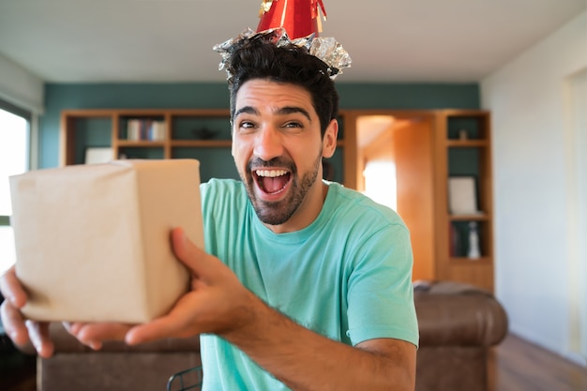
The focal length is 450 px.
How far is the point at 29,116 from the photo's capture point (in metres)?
5.13

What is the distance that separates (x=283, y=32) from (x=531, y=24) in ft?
11.2

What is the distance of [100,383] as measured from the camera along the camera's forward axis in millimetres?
2295

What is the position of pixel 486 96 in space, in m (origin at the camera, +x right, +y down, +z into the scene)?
(2.29, -1.18, 5.36)

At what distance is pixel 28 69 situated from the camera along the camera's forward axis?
4.87 meters

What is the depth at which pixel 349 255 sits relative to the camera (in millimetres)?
946

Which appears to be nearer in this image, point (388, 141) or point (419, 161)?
point (419, 161)

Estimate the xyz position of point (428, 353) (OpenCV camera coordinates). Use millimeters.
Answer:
(677, 792, 2271)

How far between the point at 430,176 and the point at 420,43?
166cm

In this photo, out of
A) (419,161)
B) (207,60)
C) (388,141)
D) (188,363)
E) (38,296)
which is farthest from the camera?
(388,141)

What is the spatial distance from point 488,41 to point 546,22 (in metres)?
0.51

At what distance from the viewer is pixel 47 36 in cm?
391

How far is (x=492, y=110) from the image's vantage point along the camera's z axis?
5211 millimetres

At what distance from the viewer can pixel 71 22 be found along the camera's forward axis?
3619mm

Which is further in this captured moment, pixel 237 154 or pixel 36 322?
pixel 237 154

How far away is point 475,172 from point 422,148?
71cm

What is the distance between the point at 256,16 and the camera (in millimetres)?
3582

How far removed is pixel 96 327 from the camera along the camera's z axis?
0.51 metres

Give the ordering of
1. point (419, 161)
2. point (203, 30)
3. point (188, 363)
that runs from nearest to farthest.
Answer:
point (188, 363)
point (203, 30)
point (419, 161)

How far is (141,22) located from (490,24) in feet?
9.37

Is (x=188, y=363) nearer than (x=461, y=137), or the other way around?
(x=188, y=363)

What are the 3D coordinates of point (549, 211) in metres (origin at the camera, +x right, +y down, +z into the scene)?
(2.27, 0.14, 3.99)

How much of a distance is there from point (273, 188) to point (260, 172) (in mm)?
51
